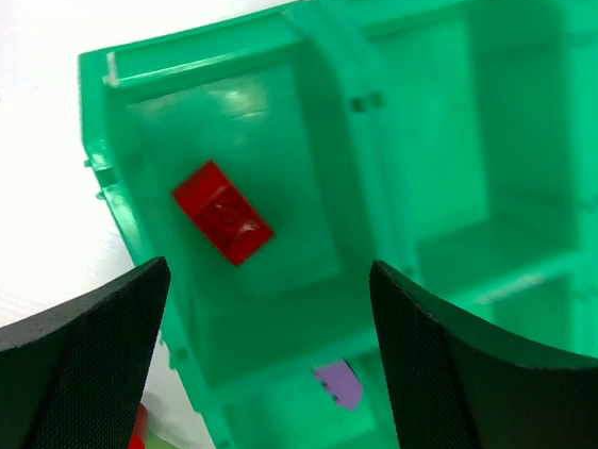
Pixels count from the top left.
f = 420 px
depth from camera for point (168, 413)
I need it in cm. Roughly is fine. ~30 centimetres
depth from camera for the red rectangular brick at (223, 212)
I need it in cm. Roughly is fine. ~24 centimetres
depth from camera for point (236, 9)
I need it in cm. Roughly is fine. ~23 centimetres
depth from camera for point (194, 290)
I need it in cm. Roughly is fine. ~27 centimetres
